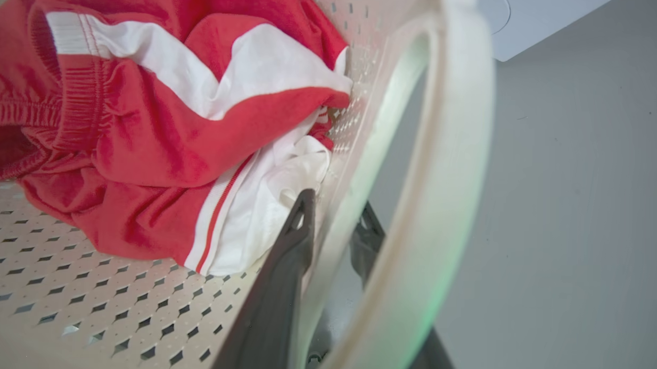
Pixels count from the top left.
How far is the surface at (510,121) located from the surface at (588,302)?
[A] 8.2 cm [B] 12.7 cm [C] 30.8 cm [D] 19.8 cm
Answer:
C
How far away does the surface at (525,343) sit from the point where this was shot?
[A] 38.7 cm [B] 18.5 cm
Answer:
A
Quick sanity check: the surface at (538,257) more than 60 cm out from the camera?
[A] No [B] Yes
Answer:
A
What is the depth value of the surface at (272,33)?
[A] 25.1 cm [B] 17.4 cm
Answer:
B
I'm trying to tell which is farther from the camera, the surface at (599,243) or the surface at (510,121).
[A] the surface at (599,243) [B] the surface at (510,121)
Answer:
B
How far from the camera would you say the surface at (566,202) is?
[A] 81.5 cm [B] 178.9 cm [C] 37.1 cm
Answer:
C
Tell me how far it is between the surface at (599,243) and the surface at (525,343).
[A] 6.7 cm [B] 30.8 cm [C] 18.6 cm [D] 11.2 cm
Answer:
C
Work out how far the surface at (588,302) is from the camera's viewpoint.
[A] 38.3 cm [B] 18.3 cm [C] 80.3 cm
Answer:
A
